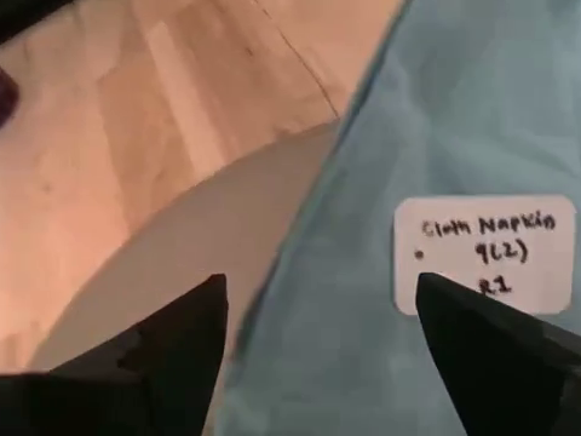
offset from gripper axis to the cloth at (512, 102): right: 8.6 cm and up: 4.5 cm
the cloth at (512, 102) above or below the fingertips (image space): above
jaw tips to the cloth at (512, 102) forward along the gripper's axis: 7.8 cm
